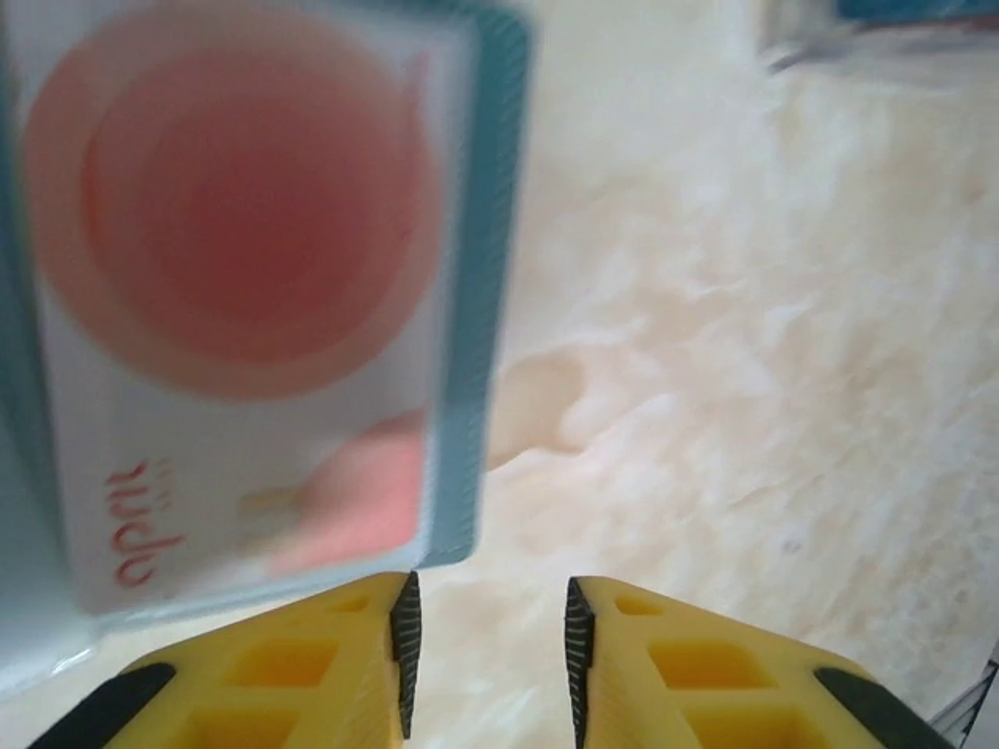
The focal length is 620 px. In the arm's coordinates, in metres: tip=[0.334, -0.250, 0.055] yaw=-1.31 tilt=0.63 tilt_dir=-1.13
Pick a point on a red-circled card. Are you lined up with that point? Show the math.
Red-circled card: pixel (234, 234)
Where the gripper would land if lowered straight down: (401, 515)
Error right in the image ≈ -0.025 m
Error up in the image ≈ 0.053 m
Image right, in the arm's axes = (cos(yaw), sin(yaw)) = (cos(-1.31), sin(-1.31)) = (0.258, -0.966)
Image up, in the arm's axes = (-sin(yaw), cos(yaw)) = (0.966, 0.258)
Move = error right × image right + error up × image up = -0.025 × (0.258, -0.966) + 0.053 × (0.966, 0.258) = (0.045, 0.038) m
Target = tip + move = (0.334, -0.250) + (0.045, 0.038) = (0.379, -0.212) m
Distance to move = √(0.045² + 0.038²) = 0.059 m
Lined up (within 0.02 m)? 0.059 ≥ 0.02, so no
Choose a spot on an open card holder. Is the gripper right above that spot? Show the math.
Open card holder: pixel (503, 156)
Where the gripper would land if lowered straight down: (401, 515)
Error right in the image ≈ 0.021 m
Error up in the image ≈ 0.064 m
Image right, in the arm's axes = (cos(yaw), sin(yaw)) = (cos(-1.31), sin(-1.31)) = (0.258, -0.966)
Image up, in the arm's axes = (-sin(yaw), cos(yaw)) = (0.966, 0.258)
Move = error right × image right + error up × image up = 0.021 × (0.258, -0.966) + 0.064 × (0.966, 0.258) = (0.067, -0.004) m
Target = tip + move = (0.334, -0.250) + (0.067, -0.004) = (0.401, -0.254) m
Distance to move = √(0.067² + (-0.004)²) = 0.067 m
Lined up (within 0.02 m)? 0.067 ≥ 0.02, so no
